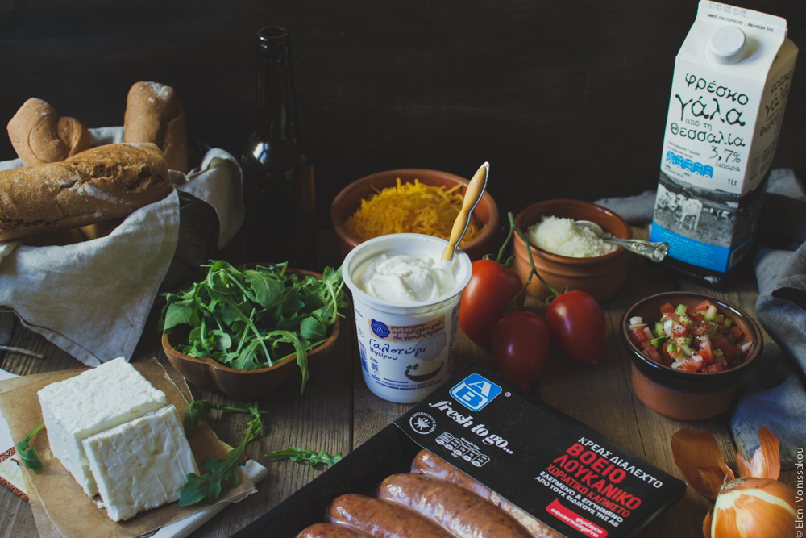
In the real world, the longest dimension of the bowl of rocket leaves near <252, 327> is about 14.9 cm.
Tip to tip, the bowl of grated cheddar near <411, 209> measures about 15.5 cm.
Taking its longest dimension, the grated orange cheese near <410, 213> measures about 11.7 cm.
To fit around the terracotta bowl near <246, 378>, the fingers should spread 11.8 cm.
The distance between the camera and the bowl of rocket leaves near <252, 327> comes out to 79.1 cm.
Along the camera's viewing axis, the dark brown glass bottle near <277, 164> is 87.2 cm out.
Judging from the image, the dark brown glass bottle near <277, 164> is about 20.4 cm long.
